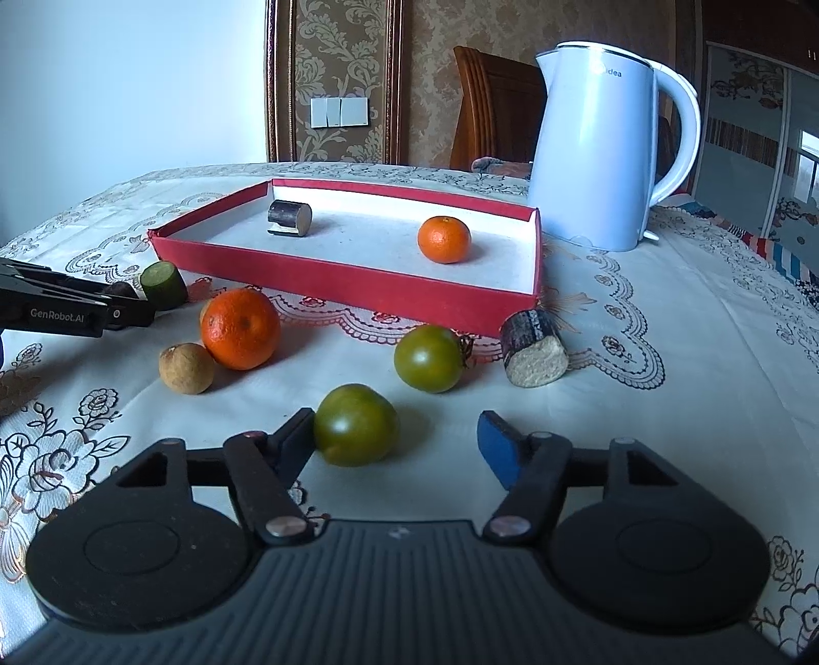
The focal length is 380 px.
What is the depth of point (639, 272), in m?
0.323
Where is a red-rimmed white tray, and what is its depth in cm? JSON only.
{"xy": [373, 273], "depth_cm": 22.7}
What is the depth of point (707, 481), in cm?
13.0
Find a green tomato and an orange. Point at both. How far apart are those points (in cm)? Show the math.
Green tomato: at (357, 423), depth ≈ 12.3 cm
Orange: at (240, 326), depth ≈ 18.2 cm
Gap across the image ≈ 7.3 cm
Depth gap = 18.2 - 12.3 = 5.9 cm
Distance = √(gap across the image² + depth gap²) = √(7.3² + 5.9²) = 9.4 cm
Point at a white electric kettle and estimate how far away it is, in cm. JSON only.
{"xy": [593, 187], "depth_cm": 35.4}
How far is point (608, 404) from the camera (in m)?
0.177
